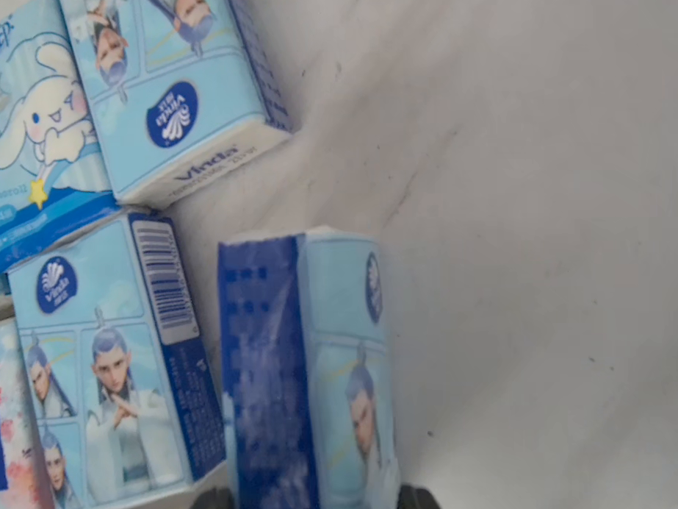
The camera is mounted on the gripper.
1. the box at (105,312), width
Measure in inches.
Approximately 2.1 inches.
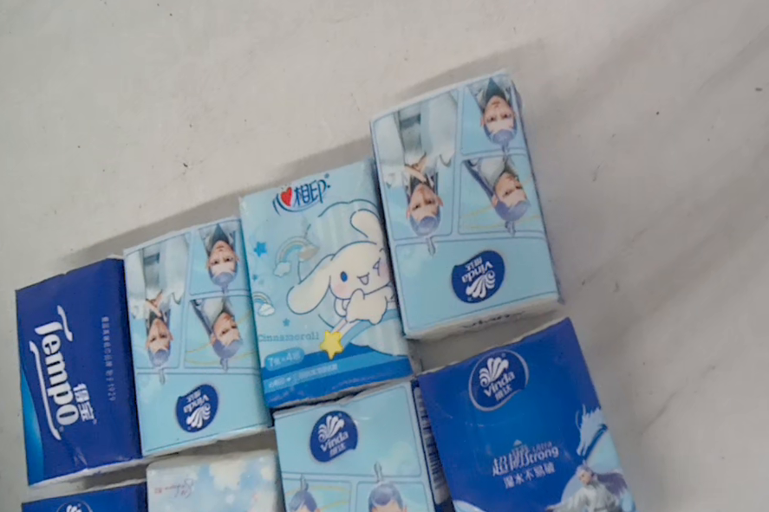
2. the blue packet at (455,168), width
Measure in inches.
Approximately 2.0 inches.
